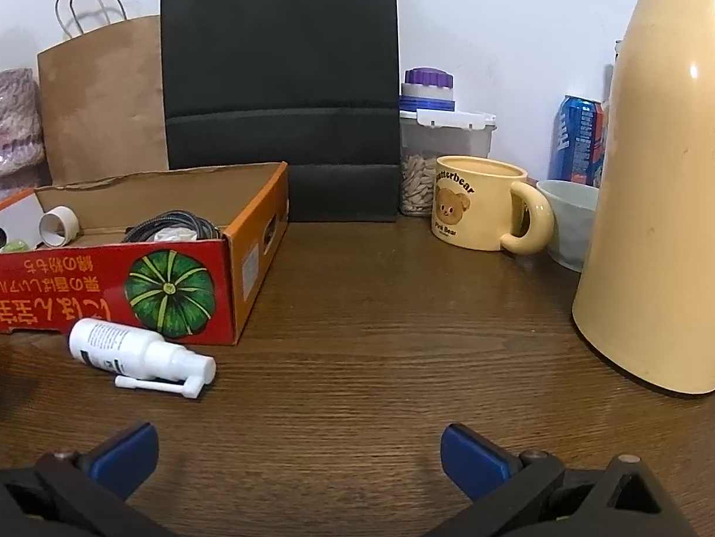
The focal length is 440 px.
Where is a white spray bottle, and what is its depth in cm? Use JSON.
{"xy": [136, 354], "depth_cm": 22.5}
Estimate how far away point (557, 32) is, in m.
0.419
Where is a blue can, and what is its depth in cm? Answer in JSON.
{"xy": [577, 153], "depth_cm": 46.1}
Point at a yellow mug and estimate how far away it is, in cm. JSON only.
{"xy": [480, 196], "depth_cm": 36.7}
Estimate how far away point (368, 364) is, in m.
0.250
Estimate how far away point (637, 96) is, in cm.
16.9
